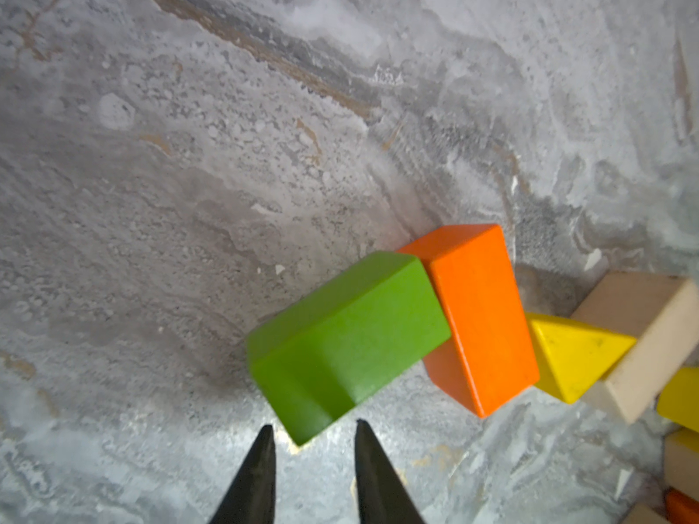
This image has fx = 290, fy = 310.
My fingers vs the green brick at column 347, row 339: how far apart, left to right? Answer in cm.
right: 1.0 centimeters
My fingers vs the yellow brick at column 577, row 350: how far apart, left to right?
A: left: 10.0 centimeters B: right: 10.0 centimeters
B
My fingers vs the orange brick at column 484, row 366: how far apart, left to right?
A: right: 5.9 centimeters B: left: 5.9 centimeters
A
After going 1 centimeter forward, am I still short of the yellow brick at column 577, row 350?
A: Yes B: No
A
